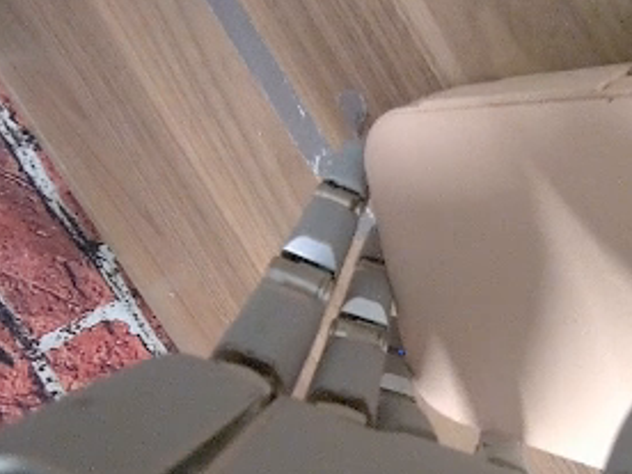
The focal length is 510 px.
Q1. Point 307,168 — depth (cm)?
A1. about 25.0 centimetres

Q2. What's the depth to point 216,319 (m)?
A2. about 0.376 metres

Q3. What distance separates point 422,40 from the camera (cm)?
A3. about 18.2 centimetres

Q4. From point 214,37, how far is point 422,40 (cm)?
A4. about 11.6 centimetres

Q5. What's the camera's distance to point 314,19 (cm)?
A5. about 21.6 centimetres

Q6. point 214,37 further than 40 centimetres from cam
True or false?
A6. false

